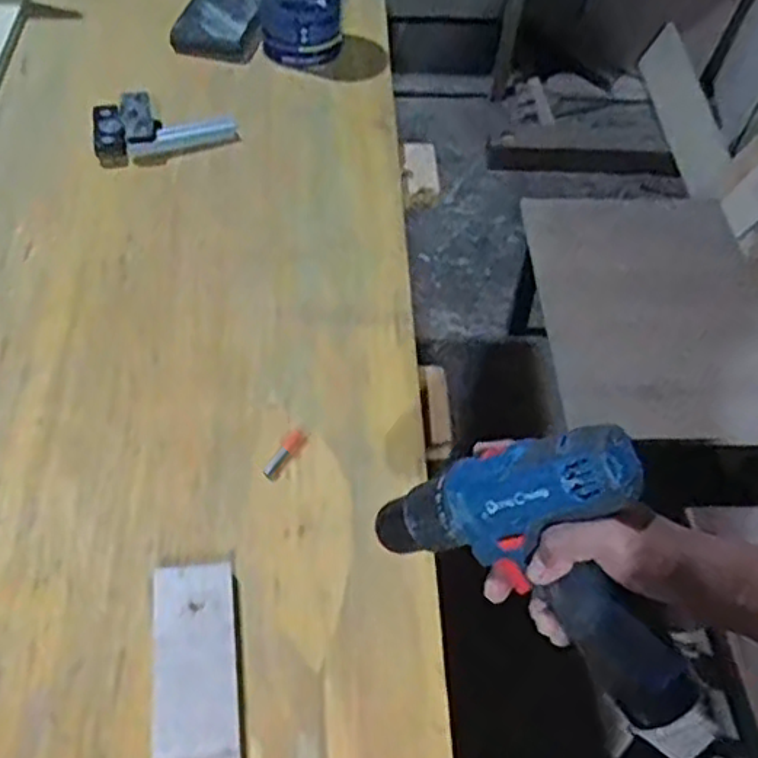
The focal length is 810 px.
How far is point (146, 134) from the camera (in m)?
0.948
